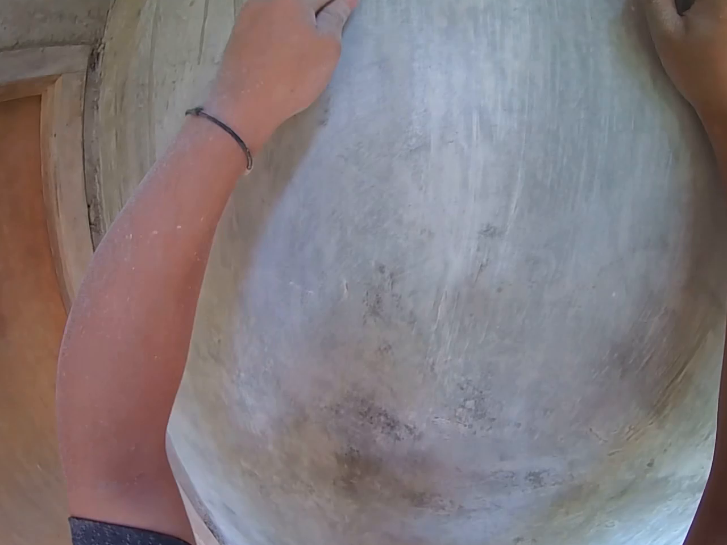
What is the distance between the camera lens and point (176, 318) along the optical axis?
15.3 cm

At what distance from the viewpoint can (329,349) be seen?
0.289m

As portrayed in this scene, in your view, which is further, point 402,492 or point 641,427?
point 402,492

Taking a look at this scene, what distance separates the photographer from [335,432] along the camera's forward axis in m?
0.329

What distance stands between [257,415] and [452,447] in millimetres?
226

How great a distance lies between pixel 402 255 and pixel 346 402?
15.4 centimetres

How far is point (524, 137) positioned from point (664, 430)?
10.14 inches

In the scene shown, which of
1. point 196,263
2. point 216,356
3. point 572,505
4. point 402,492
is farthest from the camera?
point 216,356

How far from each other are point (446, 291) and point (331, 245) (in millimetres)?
88

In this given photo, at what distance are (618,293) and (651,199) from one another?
6.4 cm

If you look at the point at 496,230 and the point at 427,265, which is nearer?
the point at 496,230

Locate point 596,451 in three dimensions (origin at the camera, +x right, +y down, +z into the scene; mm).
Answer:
(192, 148, 214)

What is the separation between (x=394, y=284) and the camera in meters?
0.245

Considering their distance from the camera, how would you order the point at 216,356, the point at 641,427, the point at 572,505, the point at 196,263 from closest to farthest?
1. the point at 196,263
2. the point at 641,427
3. the point at 572,505
4. the point at 216,356

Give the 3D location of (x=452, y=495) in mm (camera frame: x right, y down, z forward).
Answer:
(88, 226, 294)

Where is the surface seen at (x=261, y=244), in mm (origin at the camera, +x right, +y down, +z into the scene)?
(-84, -23, 281)

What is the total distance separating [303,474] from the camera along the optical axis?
38.4 centimetres

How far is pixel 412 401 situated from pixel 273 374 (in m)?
0.145

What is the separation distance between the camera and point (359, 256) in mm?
249

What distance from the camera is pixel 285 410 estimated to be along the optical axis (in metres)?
0.348

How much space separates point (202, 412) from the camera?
429mm

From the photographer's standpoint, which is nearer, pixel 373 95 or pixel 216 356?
pixel 373 95

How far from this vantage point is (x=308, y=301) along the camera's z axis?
28.1 cm
